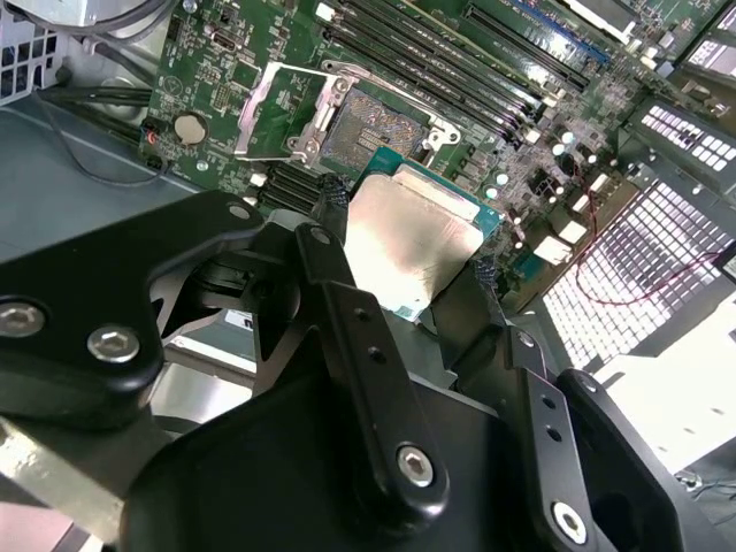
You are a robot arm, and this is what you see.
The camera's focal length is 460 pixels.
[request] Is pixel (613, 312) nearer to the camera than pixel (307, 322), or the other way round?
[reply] pixel (307, 322)
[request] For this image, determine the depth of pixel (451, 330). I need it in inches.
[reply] 5.6 inches
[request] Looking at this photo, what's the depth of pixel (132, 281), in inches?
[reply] 2.9 inches
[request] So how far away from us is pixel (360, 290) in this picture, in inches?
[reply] 3.7 inches
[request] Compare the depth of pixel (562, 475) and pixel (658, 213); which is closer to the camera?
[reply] pixel (562, 475)
